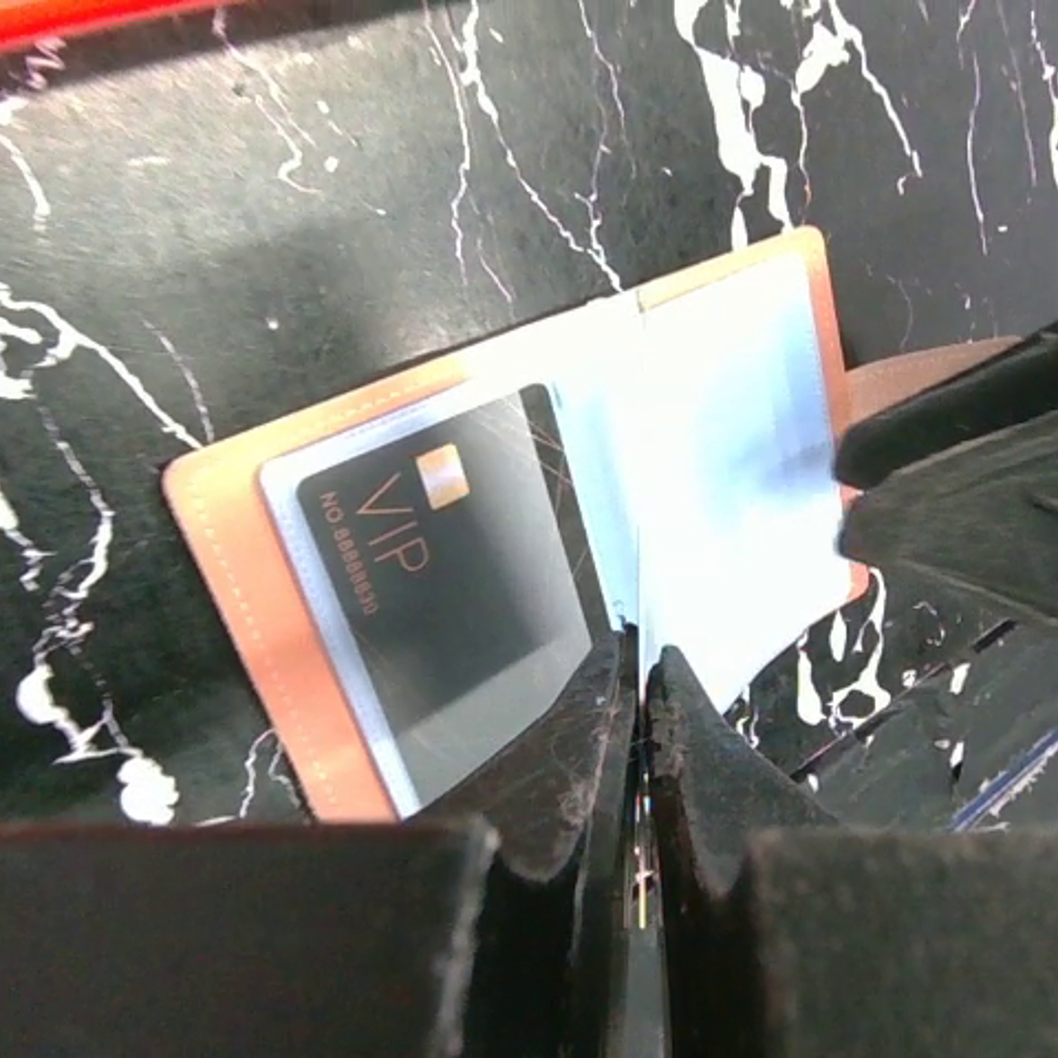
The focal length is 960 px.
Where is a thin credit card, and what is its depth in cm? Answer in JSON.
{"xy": [422, 505], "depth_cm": 18.8}
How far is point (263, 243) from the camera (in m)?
0.161
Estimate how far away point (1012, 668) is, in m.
0.352
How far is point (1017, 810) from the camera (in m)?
0.375
